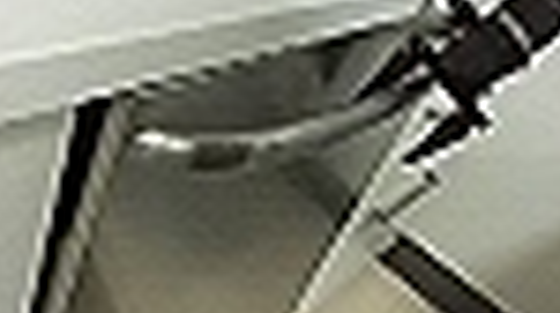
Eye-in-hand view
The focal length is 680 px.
Of the spot at pixel 399,272 and the spot at pixel 70,242, the more distant from the viewpoint is the spot at pixel 399,272.
The depth of the spot at pixel 56,182 is 17.9 inches.
The camera sees the spot at pixel 369,11 at a depth of 22.9 inches.
Of the spot at pixel 347,294 and the spot at pixel 287,130, the one in front from the camera's view is the spot at pixel 287,130.
Between the spot at pixel 56,182 and the spot at pixel 369,11, the distance is 11.6 inches.
The camera sees the spot at pixel 257,33 at a depth of 19.1 inches.
From the spot at pixel 287,130 to the spot at pixel 399,272 it is 49.3 inches.
